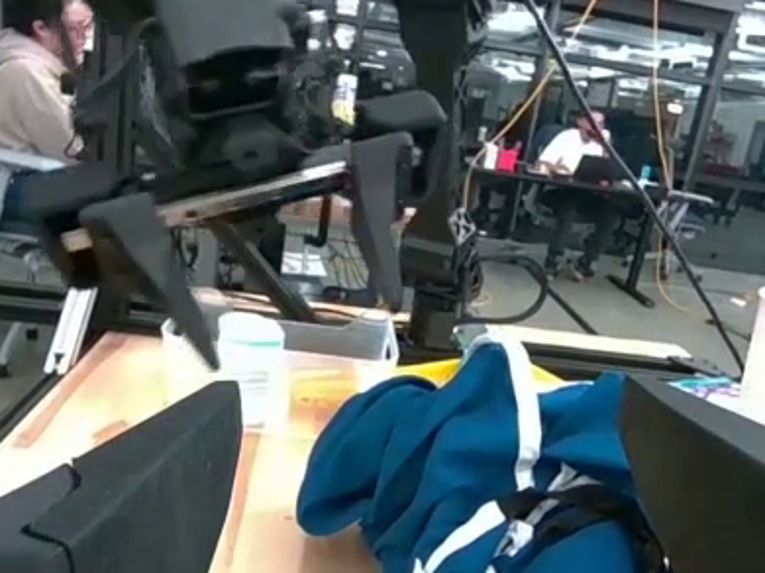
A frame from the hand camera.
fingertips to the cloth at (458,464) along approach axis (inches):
7.2
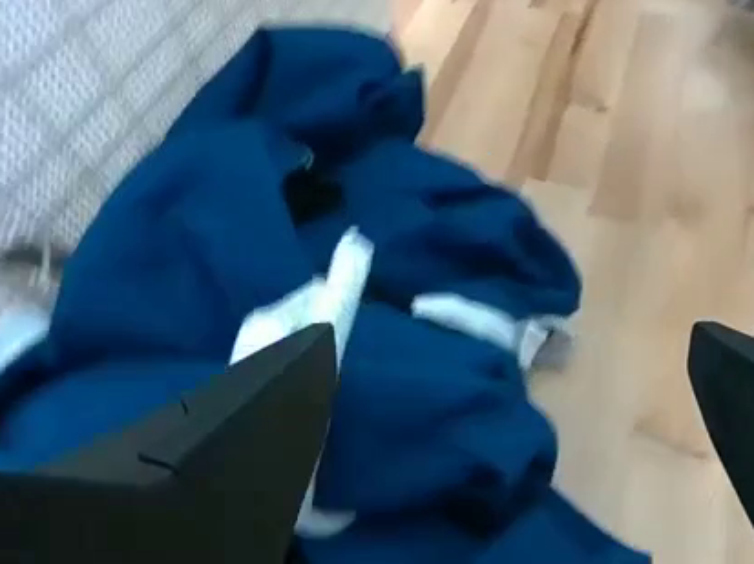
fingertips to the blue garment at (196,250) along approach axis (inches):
2.6
